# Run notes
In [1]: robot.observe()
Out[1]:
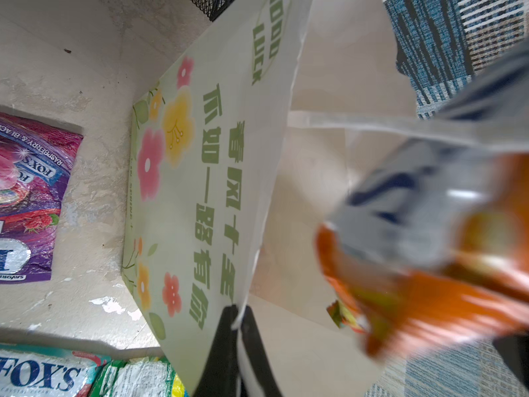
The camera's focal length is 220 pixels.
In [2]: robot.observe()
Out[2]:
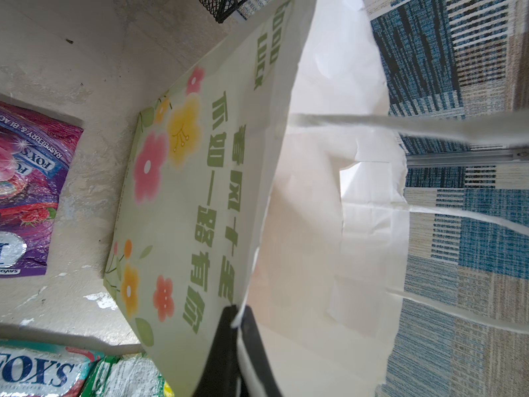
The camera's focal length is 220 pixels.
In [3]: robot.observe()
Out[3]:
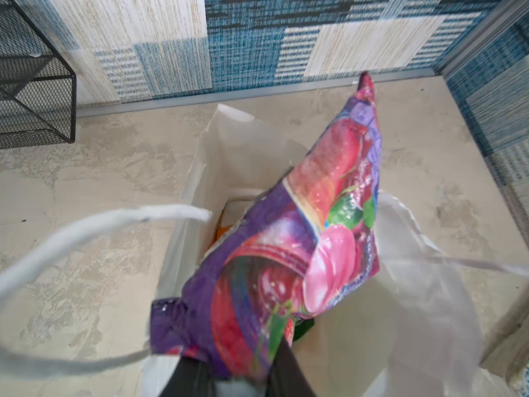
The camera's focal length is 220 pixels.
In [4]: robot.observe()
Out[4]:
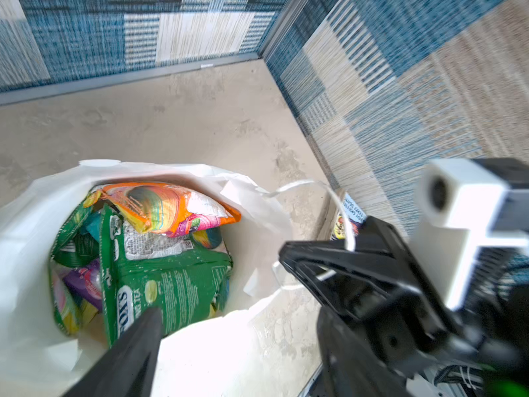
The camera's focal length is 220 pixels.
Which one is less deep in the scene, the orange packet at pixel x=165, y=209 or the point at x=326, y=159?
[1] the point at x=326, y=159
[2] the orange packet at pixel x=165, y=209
2
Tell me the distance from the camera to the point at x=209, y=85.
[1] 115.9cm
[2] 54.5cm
2
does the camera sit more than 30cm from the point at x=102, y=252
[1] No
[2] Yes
1
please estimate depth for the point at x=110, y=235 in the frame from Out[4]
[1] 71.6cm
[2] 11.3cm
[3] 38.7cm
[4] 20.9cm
4
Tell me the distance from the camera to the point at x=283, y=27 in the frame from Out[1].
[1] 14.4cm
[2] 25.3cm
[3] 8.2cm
3
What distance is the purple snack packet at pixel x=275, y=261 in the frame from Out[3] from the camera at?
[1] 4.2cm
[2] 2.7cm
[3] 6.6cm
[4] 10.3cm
3
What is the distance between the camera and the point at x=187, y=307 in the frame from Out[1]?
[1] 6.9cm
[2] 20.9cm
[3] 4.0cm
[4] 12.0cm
4
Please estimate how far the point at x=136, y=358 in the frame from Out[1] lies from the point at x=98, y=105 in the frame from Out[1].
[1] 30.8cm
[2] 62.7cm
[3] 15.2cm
1
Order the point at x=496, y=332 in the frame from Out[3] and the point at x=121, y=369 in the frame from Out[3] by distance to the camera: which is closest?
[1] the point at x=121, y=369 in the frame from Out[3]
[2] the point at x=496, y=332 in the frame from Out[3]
1
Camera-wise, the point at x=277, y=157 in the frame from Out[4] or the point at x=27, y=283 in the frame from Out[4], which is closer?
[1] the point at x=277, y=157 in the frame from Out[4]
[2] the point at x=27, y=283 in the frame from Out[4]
2
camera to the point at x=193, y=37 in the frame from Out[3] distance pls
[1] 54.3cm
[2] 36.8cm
2
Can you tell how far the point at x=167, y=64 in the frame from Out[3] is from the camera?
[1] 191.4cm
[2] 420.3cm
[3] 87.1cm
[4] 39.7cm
4
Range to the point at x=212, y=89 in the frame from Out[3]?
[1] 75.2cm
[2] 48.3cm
2
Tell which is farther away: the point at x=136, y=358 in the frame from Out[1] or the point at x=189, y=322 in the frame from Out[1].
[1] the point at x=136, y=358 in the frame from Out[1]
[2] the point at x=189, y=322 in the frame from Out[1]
1
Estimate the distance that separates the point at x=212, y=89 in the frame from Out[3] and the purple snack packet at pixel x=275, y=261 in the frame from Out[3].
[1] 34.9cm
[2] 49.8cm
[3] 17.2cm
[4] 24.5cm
2
